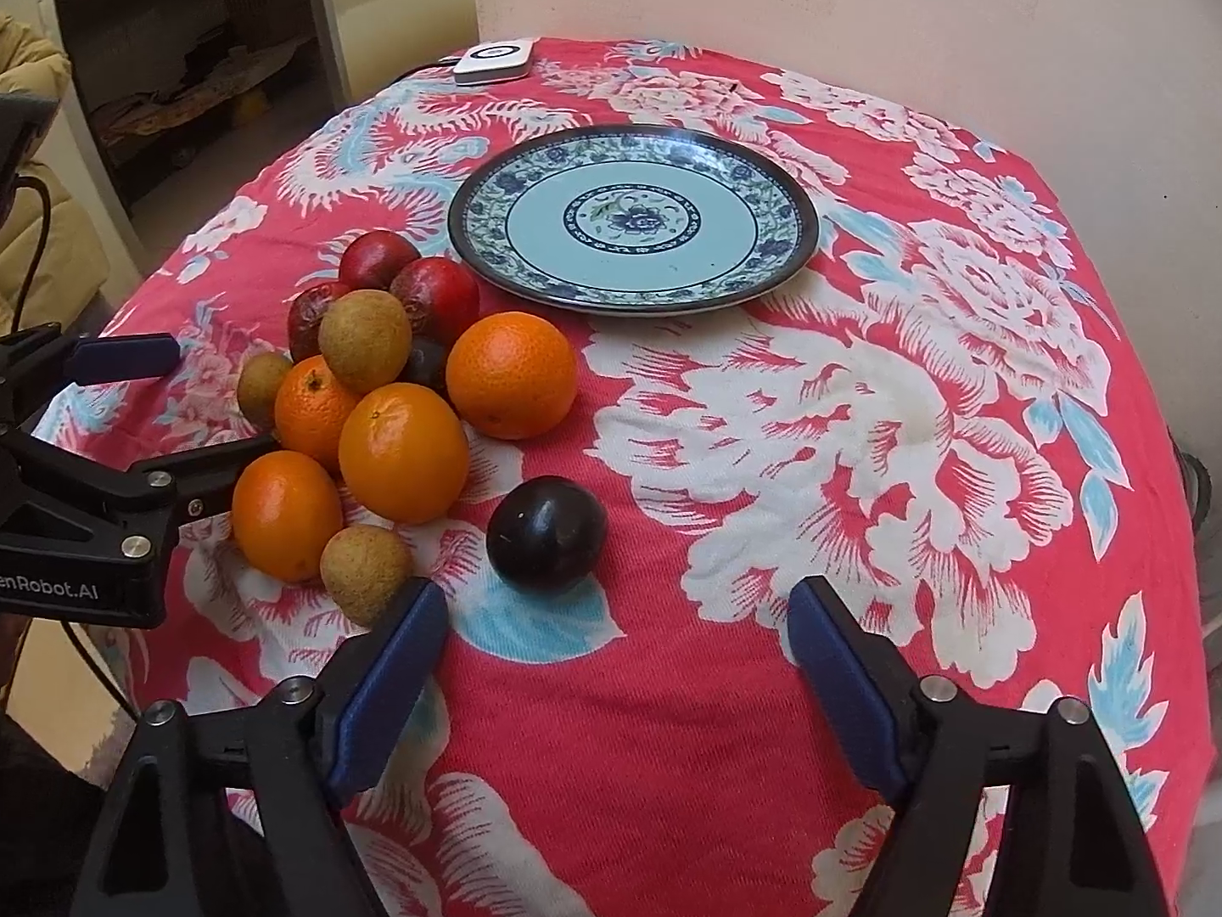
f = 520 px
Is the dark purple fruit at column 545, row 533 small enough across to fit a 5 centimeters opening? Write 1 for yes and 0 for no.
1

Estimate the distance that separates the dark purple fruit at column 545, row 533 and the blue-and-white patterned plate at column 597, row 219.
14.6 centimeters

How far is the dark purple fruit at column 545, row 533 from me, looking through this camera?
10.7 centimeters

